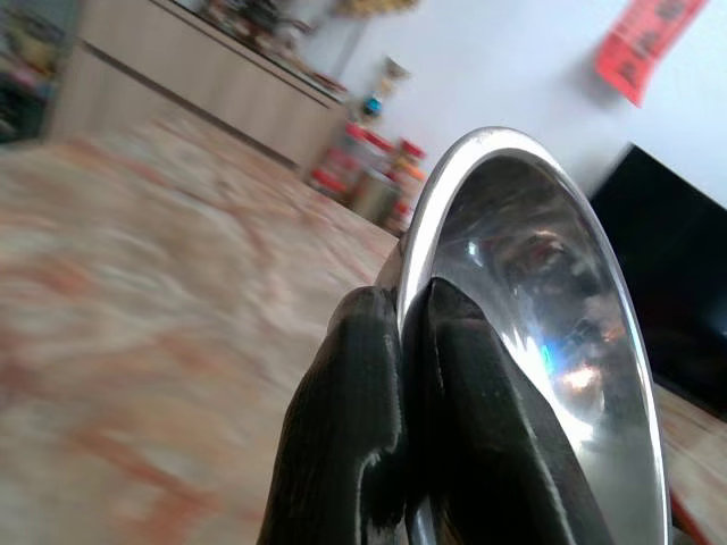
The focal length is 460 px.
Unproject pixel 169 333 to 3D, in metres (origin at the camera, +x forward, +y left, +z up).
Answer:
(0.367, 0.157, -0.046)

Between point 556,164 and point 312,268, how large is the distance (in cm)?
47.3

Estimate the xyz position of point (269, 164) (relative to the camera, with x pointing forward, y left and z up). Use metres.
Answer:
(0.885, 0.188, 0.214)

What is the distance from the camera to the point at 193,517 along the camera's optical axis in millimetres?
255

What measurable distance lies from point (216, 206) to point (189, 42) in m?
0.519

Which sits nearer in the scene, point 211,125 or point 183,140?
point 183,140

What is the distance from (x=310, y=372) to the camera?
71 millimetres

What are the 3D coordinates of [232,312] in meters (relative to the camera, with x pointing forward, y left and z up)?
(0.434, 0.127, -0.035)

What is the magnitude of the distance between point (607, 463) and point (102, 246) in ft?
1.360

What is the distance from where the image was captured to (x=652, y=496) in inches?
7.21

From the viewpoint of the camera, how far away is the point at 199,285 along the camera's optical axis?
44.1 centimetres

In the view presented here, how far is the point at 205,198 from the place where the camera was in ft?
2.015

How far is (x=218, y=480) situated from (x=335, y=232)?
1.793 ft

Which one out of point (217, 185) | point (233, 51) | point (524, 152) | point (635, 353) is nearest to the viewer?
point (524, 152)

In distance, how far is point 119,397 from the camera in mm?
292

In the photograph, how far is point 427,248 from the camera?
9.5 cm

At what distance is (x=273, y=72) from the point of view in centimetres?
94.3

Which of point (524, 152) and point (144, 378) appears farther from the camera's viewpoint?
point (144, 378)

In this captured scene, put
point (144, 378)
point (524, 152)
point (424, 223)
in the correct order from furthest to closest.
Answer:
point (144, 378)
point (524, 152)
point (424, 223)

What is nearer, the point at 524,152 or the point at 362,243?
the point at 524,152

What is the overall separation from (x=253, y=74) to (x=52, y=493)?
89.1 centimetres

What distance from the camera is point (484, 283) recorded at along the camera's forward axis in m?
0.183

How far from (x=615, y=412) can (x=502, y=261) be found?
3.35 inches
